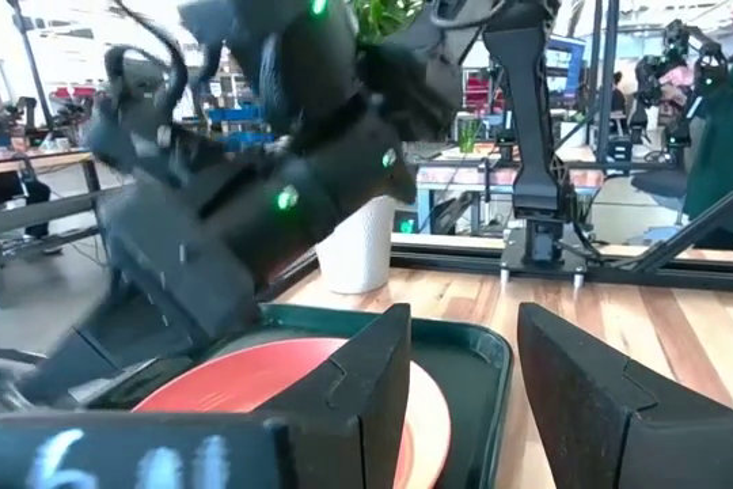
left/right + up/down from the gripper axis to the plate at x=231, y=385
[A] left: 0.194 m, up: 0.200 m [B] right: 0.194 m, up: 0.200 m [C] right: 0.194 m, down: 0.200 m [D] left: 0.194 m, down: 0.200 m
[D]
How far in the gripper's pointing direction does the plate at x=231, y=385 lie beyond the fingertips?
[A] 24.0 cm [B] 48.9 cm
[A]
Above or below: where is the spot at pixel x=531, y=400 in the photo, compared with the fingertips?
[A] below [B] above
[A]
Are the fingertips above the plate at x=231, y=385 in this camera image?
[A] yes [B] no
[A]
